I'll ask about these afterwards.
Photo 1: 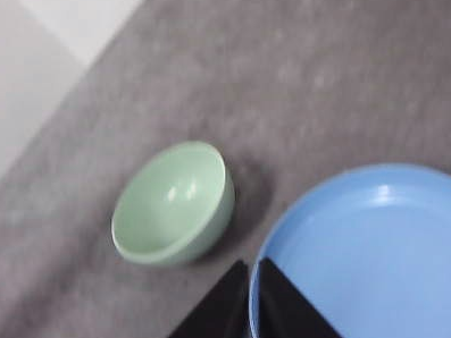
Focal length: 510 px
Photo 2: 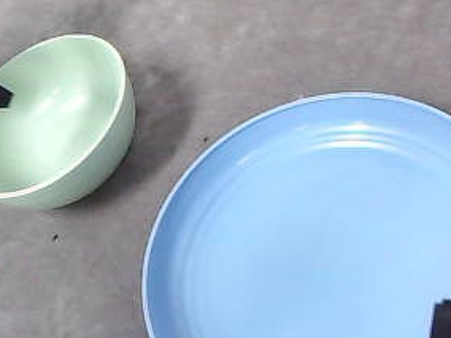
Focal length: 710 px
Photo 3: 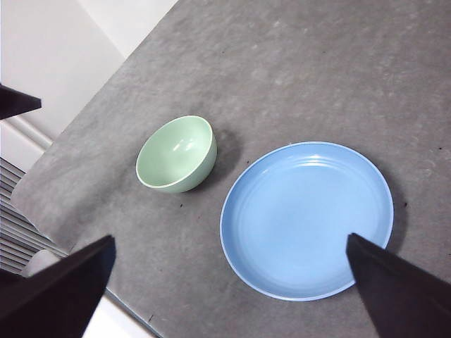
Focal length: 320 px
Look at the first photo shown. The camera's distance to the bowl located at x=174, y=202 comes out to 56.9 cm.
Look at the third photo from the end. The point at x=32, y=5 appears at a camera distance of 133.1 cm.
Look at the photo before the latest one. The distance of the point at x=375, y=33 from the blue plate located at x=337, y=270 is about 16.9 cm.
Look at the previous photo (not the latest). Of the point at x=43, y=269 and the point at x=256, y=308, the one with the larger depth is the point at x=43, y=269.
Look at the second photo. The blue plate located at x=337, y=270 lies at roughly 38.6 cm from the camera.
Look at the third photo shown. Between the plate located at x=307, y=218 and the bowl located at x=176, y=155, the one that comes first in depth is the plate.
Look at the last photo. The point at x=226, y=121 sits 55.0 cm from the camera.
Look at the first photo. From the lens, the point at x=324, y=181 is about 48.2 cm away.
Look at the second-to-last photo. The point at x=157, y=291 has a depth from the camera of 39.9 cm.
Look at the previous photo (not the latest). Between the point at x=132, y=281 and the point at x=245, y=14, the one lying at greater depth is the point at x=245, y=14.
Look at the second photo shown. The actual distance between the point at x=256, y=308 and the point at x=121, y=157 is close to 14.2 cm.
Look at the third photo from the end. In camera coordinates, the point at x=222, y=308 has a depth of 9.7 cm.
